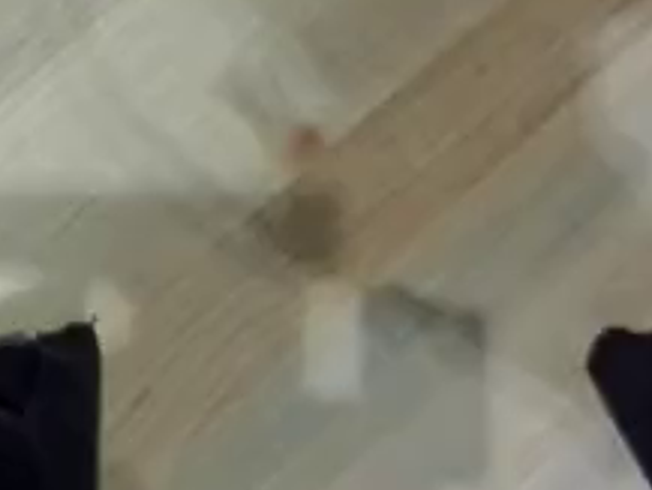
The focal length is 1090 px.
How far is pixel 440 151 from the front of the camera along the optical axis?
0.418m

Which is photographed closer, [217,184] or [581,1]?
[217,184]

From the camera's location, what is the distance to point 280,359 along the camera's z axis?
398 millimetres

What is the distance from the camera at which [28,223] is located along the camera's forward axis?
14.99 inches

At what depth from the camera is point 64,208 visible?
1.261ft

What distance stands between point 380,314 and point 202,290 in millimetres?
65

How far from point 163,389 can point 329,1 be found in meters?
0.155

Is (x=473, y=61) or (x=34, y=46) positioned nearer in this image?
(x=34, y=46)

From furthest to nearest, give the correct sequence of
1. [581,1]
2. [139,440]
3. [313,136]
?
[581,1] > [313,136] > [139,440]

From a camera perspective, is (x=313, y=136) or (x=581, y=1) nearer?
(x=313, y=136)

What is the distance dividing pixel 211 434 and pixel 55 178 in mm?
108

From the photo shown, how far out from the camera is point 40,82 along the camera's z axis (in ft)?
1.267

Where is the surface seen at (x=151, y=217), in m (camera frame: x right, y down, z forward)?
(-0.063, -0.010, 0.391)

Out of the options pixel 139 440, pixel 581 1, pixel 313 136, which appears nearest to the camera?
pixel 139 440

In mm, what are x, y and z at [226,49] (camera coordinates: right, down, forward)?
(-37, -72, 403)

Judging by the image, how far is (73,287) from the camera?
383 mm

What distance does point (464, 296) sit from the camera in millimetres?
416

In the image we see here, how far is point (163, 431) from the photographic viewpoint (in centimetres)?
38.6

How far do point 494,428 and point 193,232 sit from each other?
129 millimetres

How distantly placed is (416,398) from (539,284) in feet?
0.203

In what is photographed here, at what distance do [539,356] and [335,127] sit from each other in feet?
0.364

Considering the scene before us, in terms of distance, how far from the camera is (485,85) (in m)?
0.425

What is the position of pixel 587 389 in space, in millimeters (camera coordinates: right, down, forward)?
(92, 52, 422)
